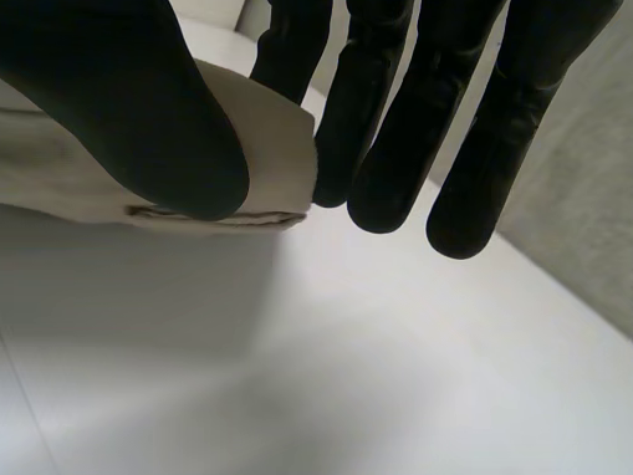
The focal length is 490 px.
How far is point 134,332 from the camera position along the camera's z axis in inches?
8.97

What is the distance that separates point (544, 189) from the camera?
574mm

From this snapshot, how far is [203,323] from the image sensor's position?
0.831ft

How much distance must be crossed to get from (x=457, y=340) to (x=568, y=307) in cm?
22.8

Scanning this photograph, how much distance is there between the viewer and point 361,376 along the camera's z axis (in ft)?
0.921

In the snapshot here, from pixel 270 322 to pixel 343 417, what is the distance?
0.218 ft

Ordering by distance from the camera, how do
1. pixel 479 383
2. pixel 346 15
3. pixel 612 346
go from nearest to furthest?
pixel 479 383, pixel 612 346, pixel 346 15

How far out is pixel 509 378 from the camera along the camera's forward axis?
350 mm

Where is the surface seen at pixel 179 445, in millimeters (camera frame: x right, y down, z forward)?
(-55, 84, 196)

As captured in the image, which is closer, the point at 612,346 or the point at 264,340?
the point at 264,340

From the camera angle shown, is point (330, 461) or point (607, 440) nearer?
point (330, 461)

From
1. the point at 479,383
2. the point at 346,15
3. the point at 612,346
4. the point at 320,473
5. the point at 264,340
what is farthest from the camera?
the point at 346,15

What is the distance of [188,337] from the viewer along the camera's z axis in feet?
0.790

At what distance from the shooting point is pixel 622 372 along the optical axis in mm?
450

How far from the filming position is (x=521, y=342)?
405 millimetres

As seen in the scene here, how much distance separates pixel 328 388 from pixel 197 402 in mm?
75

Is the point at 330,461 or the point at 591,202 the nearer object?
the point at 330,461

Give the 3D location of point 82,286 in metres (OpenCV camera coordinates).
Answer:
(-0.113, 0.024, 0.235)

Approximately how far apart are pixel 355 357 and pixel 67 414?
160 mm

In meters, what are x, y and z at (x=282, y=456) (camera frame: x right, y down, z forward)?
(-0.015, 0.097, 0.215)

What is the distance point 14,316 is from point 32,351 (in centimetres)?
2.0

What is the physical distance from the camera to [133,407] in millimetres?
199
